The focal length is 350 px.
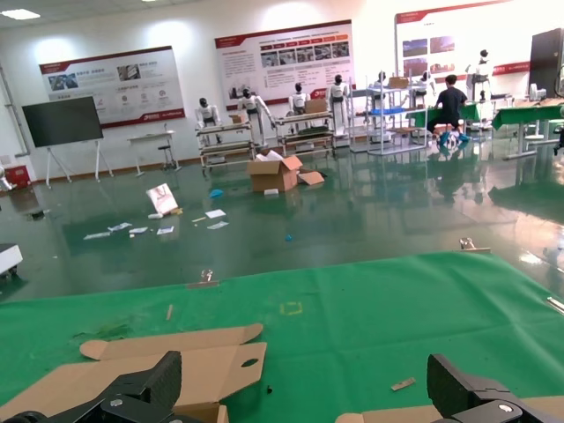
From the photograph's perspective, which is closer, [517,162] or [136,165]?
[517,162]

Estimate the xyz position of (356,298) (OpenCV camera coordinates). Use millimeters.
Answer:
(133, 155, 634)

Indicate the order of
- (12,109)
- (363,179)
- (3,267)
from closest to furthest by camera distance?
(3,267) → (363,179) → (12,109)

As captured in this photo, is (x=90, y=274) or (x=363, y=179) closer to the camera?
(x=90, y=274)

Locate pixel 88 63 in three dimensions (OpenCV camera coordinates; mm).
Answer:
(-3597, -2776, 6290)

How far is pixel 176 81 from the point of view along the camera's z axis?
659.5 cm

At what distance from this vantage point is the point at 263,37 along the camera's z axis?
6618mm

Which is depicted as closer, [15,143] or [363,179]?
[363,179]

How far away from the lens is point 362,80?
681.5 centimetres

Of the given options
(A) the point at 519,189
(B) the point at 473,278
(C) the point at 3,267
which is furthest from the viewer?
(A) the point at 519,189

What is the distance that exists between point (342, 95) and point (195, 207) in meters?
4.00

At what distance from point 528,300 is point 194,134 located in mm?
6966

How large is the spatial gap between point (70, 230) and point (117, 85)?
3.64 meters

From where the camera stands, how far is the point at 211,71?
6652 millimetres

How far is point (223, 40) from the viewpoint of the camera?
21.513ft

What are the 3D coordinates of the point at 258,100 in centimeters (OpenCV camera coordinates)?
(-49.9, -222.7, 681.1)

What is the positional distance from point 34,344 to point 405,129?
652.6 cm

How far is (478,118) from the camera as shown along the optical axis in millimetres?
5962

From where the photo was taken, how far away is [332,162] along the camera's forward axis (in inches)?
241.87

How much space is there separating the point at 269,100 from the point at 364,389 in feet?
22.97

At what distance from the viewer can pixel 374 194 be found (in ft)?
13.70

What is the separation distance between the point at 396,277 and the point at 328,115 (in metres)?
6.49

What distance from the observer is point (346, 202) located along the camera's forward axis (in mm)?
4015
